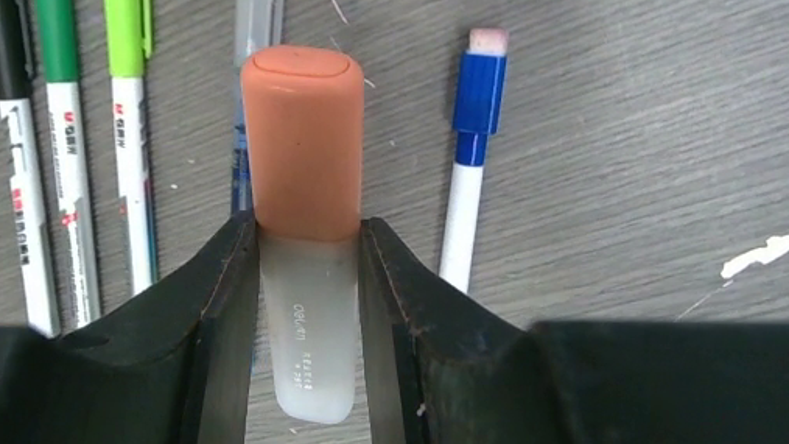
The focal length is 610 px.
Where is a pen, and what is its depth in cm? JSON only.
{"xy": [3, 0], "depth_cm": 20.4}
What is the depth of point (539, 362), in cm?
3.6
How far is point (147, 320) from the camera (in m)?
0.082
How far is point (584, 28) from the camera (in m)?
0.175
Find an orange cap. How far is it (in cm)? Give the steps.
Pixel: (304, 92)
Endpoints: (248, 143), (361, 143)
Size in pixels = 361 - 248 = 113 px
Real size ≈ 2.2 cm
Distance from the camera = focal length · real size / size in pixels = 610 · 2.2 / 113 = 11.9 cm
